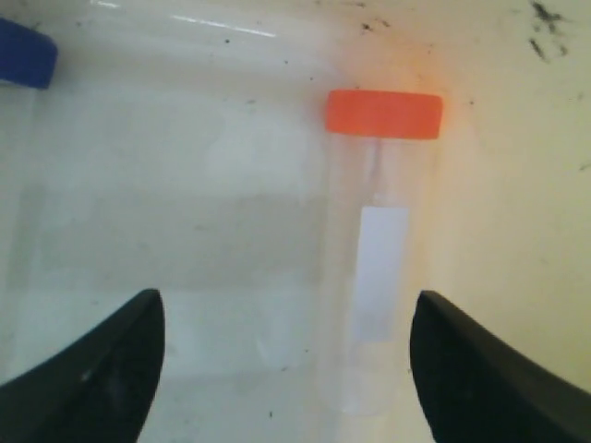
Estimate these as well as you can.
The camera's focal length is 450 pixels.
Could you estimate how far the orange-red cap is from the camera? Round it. Close to 0.13 metres.
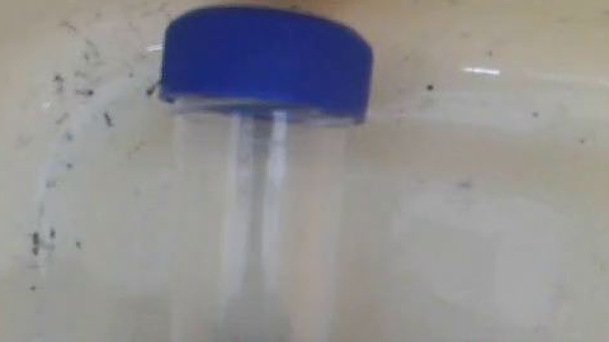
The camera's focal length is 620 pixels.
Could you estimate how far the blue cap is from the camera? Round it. Close to 0.08 metres.
